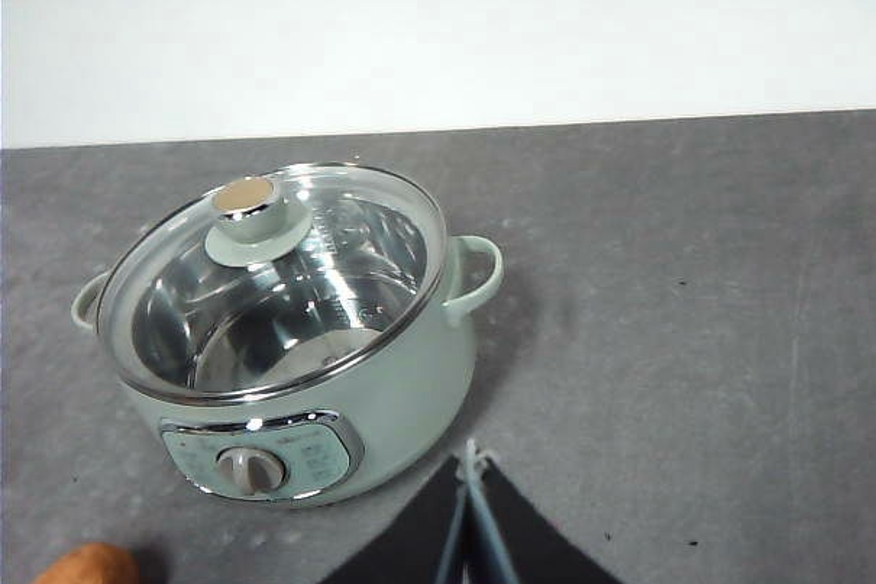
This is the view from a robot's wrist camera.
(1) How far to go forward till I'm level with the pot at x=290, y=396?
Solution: 214 mm or so.
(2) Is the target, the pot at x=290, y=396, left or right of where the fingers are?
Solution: The answer is left.
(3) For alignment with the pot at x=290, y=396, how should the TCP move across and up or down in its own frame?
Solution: You'd move 103 mm left and 87 mm down.
